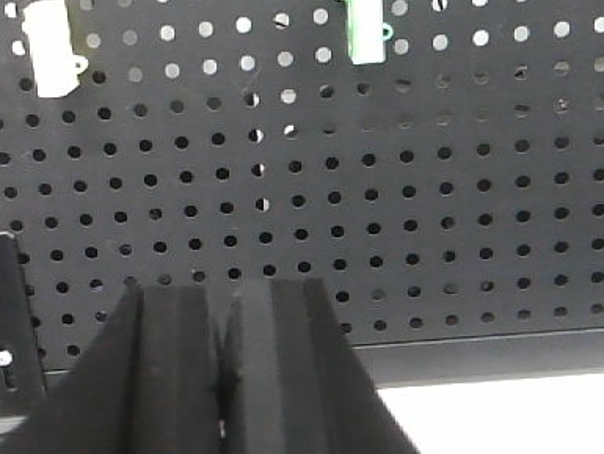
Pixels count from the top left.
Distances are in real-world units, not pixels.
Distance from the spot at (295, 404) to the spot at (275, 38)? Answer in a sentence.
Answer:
The estimated distance from the spot at (295, 404) to the spot at (275, 38) is 25.3 cm.
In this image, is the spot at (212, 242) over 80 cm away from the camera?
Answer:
No
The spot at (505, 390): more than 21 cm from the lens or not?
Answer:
Yes
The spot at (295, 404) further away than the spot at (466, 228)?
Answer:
No
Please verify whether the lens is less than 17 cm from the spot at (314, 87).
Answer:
No
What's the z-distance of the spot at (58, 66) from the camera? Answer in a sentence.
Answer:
The z-distance from the camera to the spot at (58, 66) is 30.4 cm.
